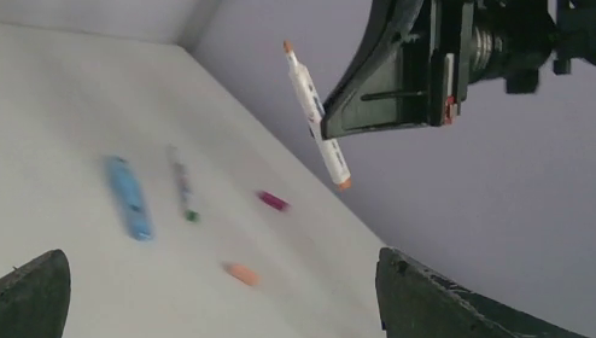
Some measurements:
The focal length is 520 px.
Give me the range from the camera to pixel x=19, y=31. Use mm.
Estimated at 630mm.
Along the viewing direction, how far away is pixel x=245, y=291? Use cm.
Approximately 51.3cm.
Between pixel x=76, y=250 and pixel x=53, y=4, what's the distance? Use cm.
44.9cm
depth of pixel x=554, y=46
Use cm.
Roughly 41.9cm from the viewpoint.
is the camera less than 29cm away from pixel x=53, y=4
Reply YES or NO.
NO
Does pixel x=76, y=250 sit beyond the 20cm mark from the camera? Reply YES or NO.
YES
